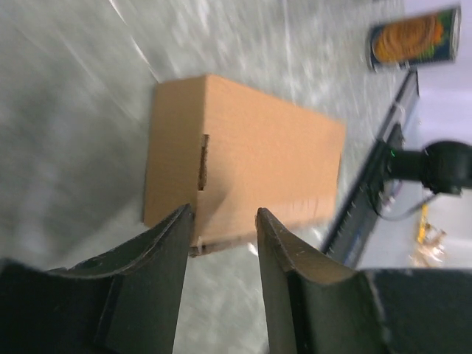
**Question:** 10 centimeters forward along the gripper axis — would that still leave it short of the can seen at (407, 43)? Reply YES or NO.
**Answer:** YES

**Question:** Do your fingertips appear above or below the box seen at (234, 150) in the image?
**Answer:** In the image, the fingertips are below the box seen at (234, 150).

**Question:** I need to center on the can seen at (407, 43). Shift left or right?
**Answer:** For the can seen at (407, 43), it's right.

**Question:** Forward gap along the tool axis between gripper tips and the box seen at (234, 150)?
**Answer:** Approximately 1.6 inches.

